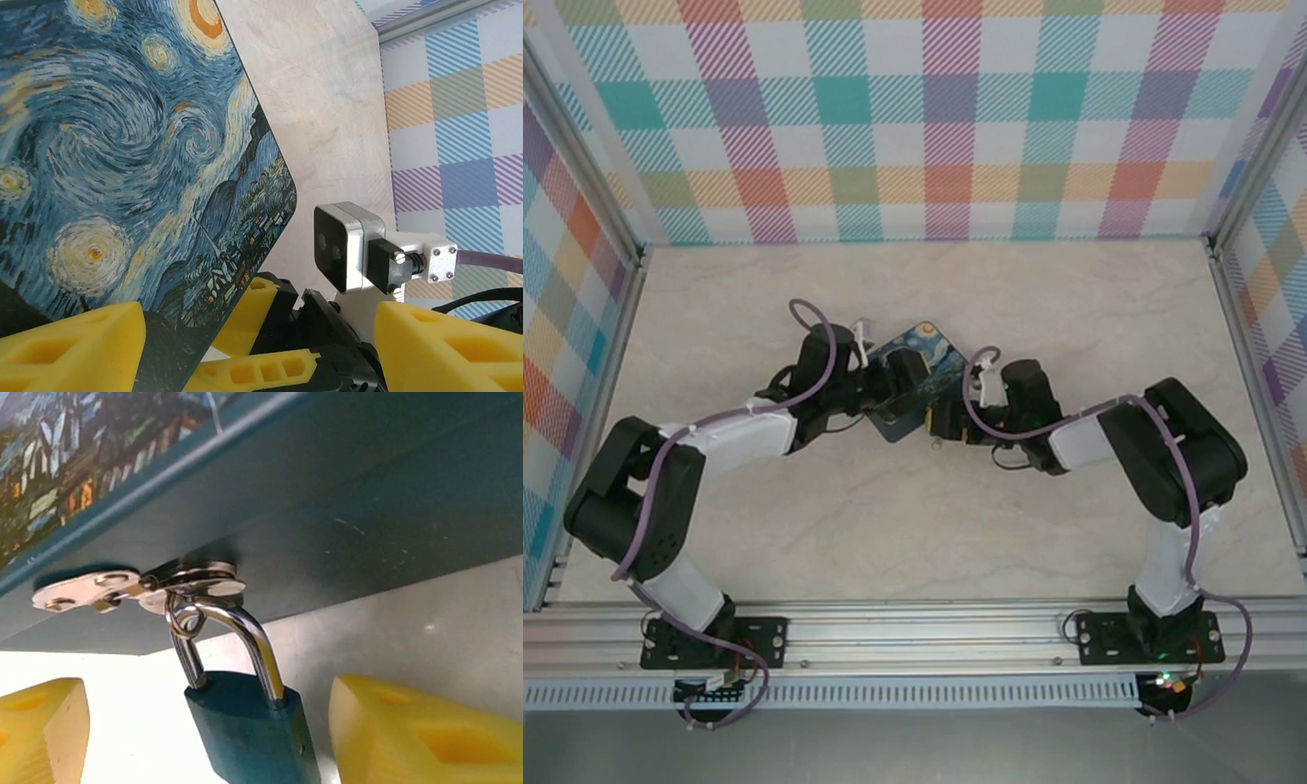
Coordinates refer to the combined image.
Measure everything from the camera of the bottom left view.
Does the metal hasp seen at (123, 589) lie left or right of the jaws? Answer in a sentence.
With respect to the fingers, the metal hasp seen at (123, 589) is located on the left.

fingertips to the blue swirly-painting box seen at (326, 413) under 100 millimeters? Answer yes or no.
Yes

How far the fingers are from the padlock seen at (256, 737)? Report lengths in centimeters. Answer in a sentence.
The padlock seen at (256, 737) sits 1 centimeter from the gripper's fingertips.

